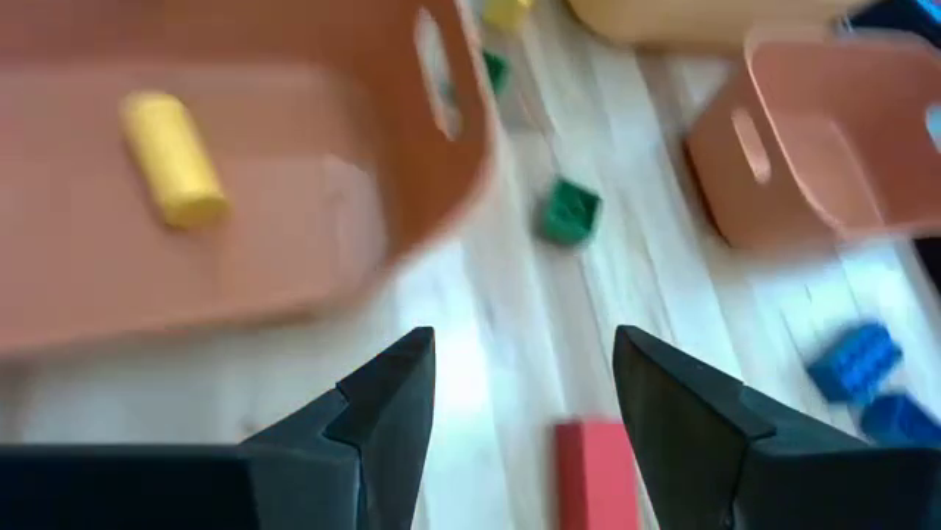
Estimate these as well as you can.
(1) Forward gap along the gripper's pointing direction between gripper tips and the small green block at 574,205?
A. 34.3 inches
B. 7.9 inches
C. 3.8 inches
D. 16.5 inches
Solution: B
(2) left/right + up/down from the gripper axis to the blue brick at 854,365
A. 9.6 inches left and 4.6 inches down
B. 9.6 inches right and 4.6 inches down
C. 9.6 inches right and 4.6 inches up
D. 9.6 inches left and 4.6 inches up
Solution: B
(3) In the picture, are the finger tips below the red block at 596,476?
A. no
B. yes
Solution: A
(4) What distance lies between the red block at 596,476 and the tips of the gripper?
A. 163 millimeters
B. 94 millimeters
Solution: A
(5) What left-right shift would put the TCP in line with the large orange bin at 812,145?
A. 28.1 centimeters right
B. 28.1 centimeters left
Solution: A
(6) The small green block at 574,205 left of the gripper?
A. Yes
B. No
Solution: B
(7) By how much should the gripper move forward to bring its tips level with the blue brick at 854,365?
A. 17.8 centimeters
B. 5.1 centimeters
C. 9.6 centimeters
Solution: A
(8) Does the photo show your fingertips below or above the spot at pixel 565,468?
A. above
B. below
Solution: A
